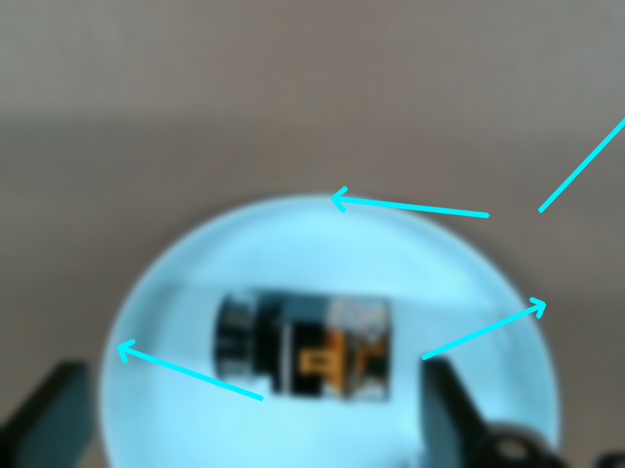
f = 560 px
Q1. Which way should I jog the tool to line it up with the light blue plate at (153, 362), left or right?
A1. Left.

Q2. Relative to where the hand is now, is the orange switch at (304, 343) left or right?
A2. Right.

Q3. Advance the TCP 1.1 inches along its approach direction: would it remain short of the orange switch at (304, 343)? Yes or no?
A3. Yes.

